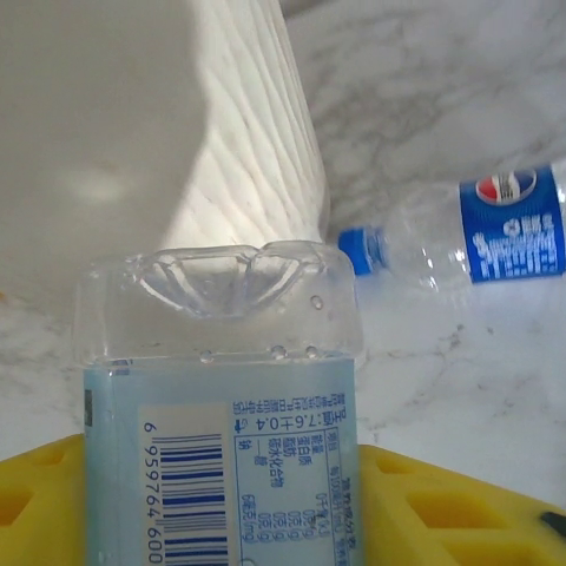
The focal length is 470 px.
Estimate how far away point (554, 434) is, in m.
0.227
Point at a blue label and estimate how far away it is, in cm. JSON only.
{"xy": [487, 225], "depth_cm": 22.8}
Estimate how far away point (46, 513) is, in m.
0.064
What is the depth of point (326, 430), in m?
0.073
